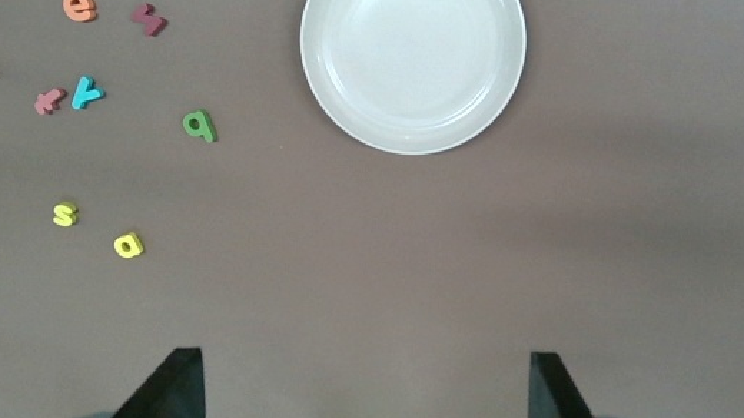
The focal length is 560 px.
> Relative to my gripper, is the plate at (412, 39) on the left or the right? Tell me briefly.
From what I can see, right.
> How much approach distance remains between the fingertips and the plate, in m? Tell me briefly.
The plate: 0.359m.
